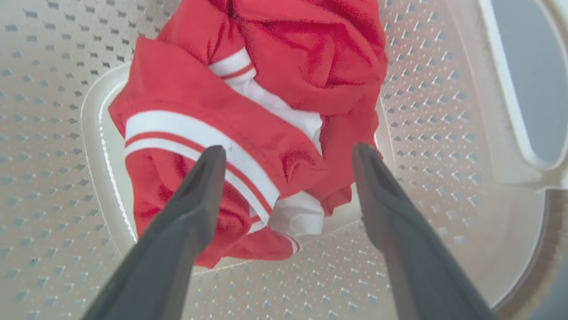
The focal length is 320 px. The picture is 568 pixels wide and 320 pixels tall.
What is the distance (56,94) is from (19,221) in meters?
0.08

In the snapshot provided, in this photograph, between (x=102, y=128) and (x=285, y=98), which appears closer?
(x=285, y=98)

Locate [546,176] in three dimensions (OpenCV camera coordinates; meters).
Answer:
(0.137, 0.009, 0.162)

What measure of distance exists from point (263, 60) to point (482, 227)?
6.61 inches

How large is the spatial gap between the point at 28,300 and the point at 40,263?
0.069ft

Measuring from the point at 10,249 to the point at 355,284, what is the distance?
199 mm

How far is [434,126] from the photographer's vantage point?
0.24m

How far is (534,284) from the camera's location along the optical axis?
0.16 metres

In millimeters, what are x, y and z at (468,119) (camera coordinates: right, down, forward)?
(122, -27, 208)

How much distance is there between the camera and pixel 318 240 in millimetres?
278

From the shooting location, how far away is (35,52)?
187 millimetres

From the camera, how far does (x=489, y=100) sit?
188 mm

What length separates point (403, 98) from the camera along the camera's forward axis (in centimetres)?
26.3

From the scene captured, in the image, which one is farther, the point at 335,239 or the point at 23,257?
the point at 335,239

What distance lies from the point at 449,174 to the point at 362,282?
0.10m

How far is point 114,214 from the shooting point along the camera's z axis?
263 mm

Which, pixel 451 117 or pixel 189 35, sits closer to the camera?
pixel 189 35

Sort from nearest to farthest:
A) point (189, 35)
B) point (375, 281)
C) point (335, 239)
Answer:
1. point (189, 35)
2. point (375, 281)
3. point (335, 239)

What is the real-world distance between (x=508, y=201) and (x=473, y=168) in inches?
1.31

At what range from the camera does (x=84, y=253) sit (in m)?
0.22

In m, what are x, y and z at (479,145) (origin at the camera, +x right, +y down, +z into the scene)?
(0.126, -0.009, 0.203)

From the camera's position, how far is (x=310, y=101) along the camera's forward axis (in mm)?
186

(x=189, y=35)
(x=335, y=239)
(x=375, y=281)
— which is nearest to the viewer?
(x=189, y=35)
